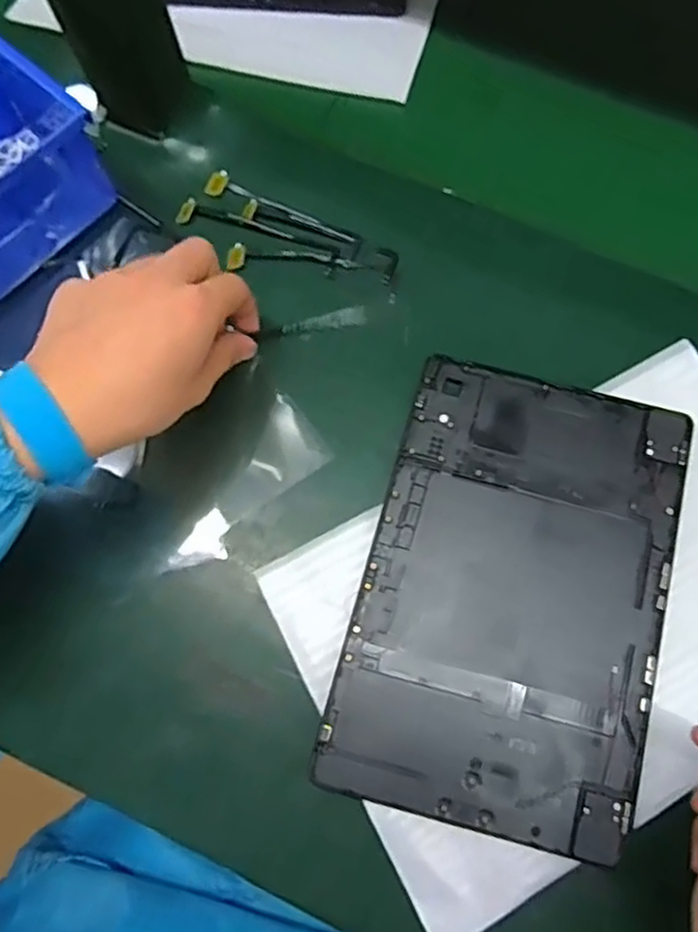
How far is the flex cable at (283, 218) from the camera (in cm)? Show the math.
Endpoints: (204, 184), (354, 258)
Actual size ~ 10.3 cm
Apparent size = sqrt((354 - 204)**2 + (258 - 184)**2) = 167 px
Focal length ~ 670 px
Distance = focal length * actual size / apparent size = 670 * 10.3 / 167 = 41.3 cm
